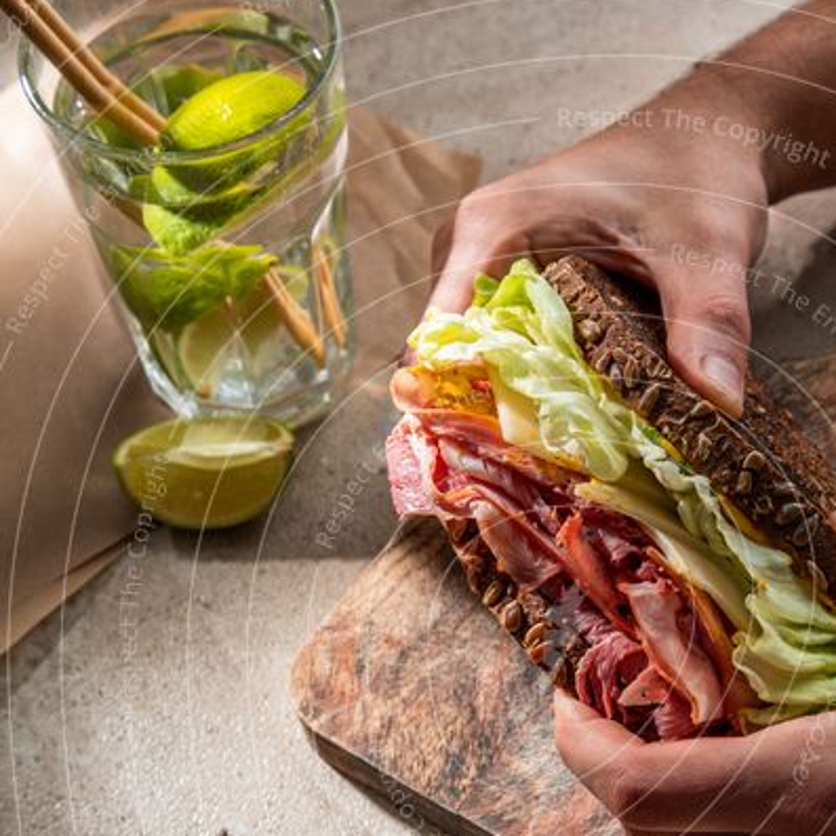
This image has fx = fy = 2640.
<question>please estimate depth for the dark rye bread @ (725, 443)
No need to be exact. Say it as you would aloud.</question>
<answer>Six hundred fourteen millimetres.</answer>
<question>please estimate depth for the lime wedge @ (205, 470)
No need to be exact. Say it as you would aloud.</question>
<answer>Six hundred eighty-nine millimetres.</answer>
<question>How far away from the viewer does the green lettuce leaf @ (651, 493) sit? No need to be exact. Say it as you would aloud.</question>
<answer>Six hundred thirty millimetres.</answer>
